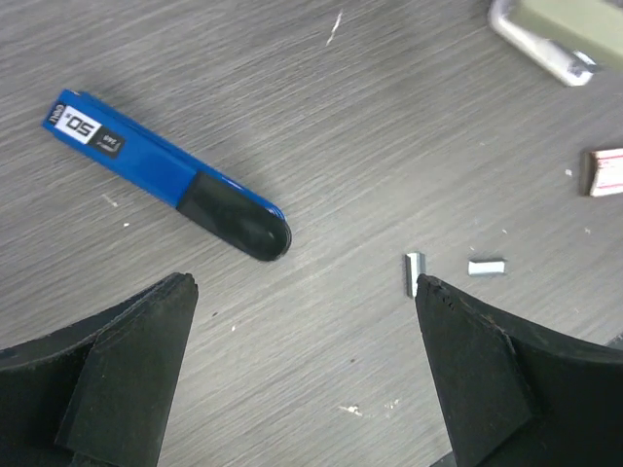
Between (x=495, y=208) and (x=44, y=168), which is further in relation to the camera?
(x=495, y=208)

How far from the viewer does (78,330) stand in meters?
0.090

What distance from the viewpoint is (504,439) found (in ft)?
0.272

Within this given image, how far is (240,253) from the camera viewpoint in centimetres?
26.7

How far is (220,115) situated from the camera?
0.813 ft

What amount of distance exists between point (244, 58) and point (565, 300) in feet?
1.156

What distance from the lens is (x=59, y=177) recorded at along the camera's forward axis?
229 mm

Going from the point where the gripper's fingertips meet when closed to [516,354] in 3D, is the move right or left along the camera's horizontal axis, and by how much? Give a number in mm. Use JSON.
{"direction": "right", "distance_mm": 45}

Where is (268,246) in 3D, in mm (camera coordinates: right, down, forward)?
(-24, 6, 207)

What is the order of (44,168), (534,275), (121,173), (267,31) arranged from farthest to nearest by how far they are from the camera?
1. (534,275)
2. (267,31)
3. (44,168)
4. (121,173)

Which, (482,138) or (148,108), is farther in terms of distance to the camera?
(482,138)

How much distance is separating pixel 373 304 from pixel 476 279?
0.097 meters

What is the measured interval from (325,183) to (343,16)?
114 millimetres

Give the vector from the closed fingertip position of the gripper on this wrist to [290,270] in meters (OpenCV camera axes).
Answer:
(-0.013, 0.008, 0.130)

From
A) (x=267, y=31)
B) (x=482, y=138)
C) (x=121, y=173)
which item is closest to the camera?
(x=121, y=173)

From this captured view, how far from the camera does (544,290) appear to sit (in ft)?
1.148

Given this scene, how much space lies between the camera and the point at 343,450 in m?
0.320

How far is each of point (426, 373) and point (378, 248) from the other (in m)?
0.124

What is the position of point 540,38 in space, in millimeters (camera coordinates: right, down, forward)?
(173, -150, 287)

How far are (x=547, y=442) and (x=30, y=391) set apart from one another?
0.092 metres

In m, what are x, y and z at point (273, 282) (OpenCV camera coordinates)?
(-0.028, 0.034, 0.277)

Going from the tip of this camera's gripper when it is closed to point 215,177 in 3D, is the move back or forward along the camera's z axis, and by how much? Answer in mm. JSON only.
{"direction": "forward", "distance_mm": 56}

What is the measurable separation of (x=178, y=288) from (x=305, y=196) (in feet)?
0.504

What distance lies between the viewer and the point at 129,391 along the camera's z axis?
9.6 centimetres

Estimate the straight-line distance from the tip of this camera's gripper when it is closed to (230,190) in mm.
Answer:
81

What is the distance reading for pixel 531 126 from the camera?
0.315 meters
